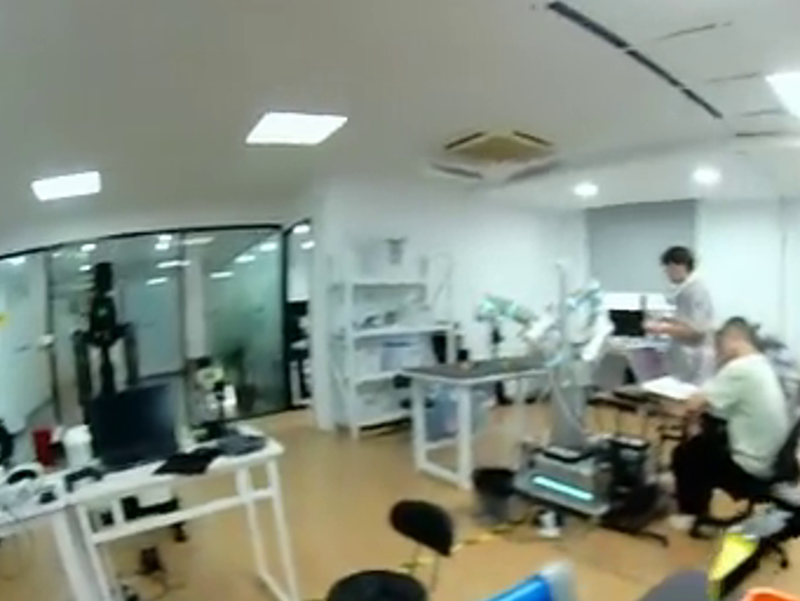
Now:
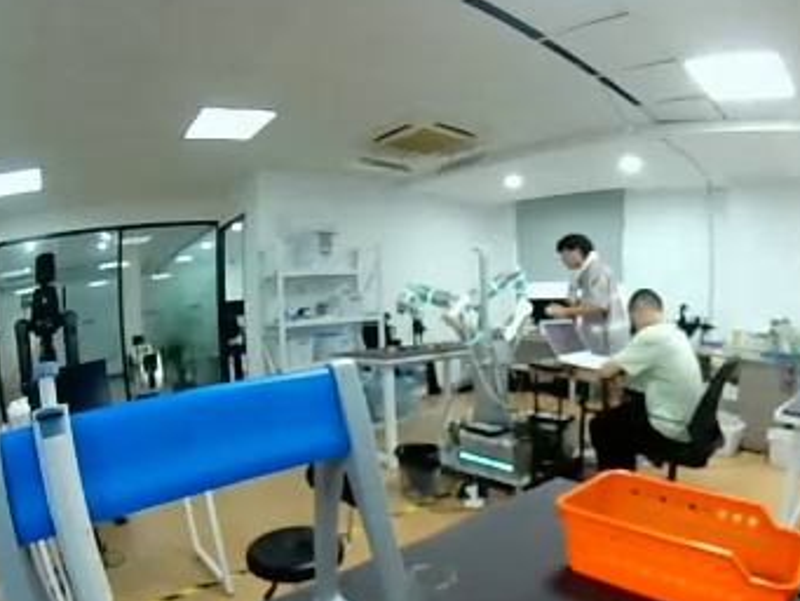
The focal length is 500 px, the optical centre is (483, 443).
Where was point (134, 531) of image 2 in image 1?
[196, 550]
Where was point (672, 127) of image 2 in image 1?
[751, 141]
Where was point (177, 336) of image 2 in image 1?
[238, 339]
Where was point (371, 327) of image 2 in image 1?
[440, 337]
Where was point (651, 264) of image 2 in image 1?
[722, 276]
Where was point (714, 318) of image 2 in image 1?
[785, 336]
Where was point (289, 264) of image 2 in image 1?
[358, 272]
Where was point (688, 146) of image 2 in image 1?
[765, 160]
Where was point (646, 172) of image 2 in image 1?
[720, 184]
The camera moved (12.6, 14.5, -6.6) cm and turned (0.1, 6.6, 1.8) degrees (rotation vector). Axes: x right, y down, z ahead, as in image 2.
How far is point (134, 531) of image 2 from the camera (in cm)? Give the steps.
In image 1: (196, 550)
Lens distortion: too large to triangulate
Estimated depth ≈ 226.2 cm
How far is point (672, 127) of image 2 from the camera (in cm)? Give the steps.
In image 1: (751, 141)
Lens distortion: too large to triangulate
Estimated depth ≈ 310.0 cm
